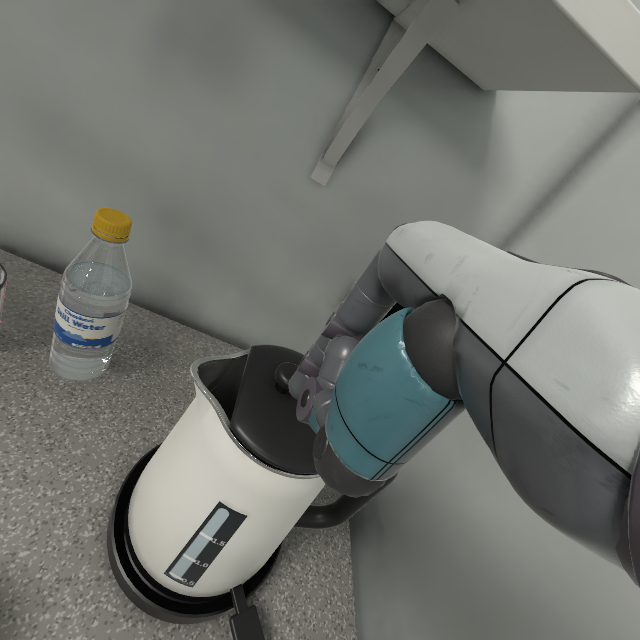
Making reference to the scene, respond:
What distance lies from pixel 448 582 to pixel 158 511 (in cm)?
31.3

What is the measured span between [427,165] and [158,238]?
15.58 inches

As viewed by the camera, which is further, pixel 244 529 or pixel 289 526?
pixel 289 526

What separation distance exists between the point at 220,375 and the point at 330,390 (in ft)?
0.508

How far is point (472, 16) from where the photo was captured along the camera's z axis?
9.94 inches

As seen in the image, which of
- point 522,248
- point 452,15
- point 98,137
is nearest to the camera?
point 452,15

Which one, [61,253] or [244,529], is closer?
[244,529]

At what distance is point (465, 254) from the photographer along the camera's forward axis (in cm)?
10.1

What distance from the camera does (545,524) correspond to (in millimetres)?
307

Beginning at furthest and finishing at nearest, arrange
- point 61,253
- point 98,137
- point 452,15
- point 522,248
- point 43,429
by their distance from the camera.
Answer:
point 61,253
point 522,248
point 98,137
point 43,429
point 452,15

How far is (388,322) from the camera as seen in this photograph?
0.343 feet

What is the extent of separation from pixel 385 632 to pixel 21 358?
54.4 centimetres

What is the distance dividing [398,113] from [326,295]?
0.272m

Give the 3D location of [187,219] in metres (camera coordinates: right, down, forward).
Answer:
(-0.191, -0.145, 0.488)

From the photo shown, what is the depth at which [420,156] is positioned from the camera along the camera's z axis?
442mm

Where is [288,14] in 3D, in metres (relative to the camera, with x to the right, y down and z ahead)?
(-0.034, -0.328, 0.363)

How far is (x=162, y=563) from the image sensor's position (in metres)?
0.278

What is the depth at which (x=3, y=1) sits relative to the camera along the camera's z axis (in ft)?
1.167

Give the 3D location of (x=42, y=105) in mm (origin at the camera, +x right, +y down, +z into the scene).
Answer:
(-335, -259, 408)

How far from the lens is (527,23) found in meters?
0.214

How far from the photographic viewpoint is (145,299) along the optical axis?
563mm

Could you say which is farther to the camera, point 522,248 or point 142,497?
point 522,248

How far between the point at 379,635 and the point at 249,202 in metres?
0.582
